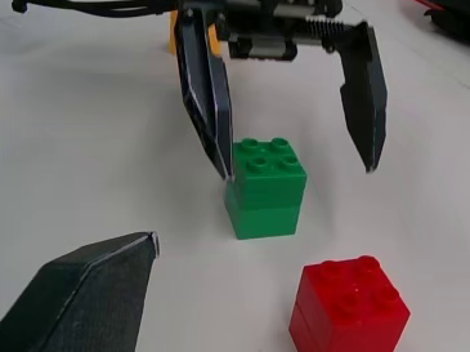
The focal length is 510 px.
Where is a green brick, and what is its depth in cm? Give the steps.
Pixel: (267, 185)
Edges: (235, 174), (305, 170)
Apparent size = sqrt((305 - 235)^2 + (174 - 170)^2) = 70 px
Actual size ≈ 3.2 cm
Distance from the camera = focal length * actual size / apparent size = 510 * 3.2 / 70 = 23.3 cm
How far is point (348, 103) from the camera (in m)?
0.270
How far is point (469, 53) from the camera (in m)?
0.552
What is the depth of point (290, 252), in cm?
25.1
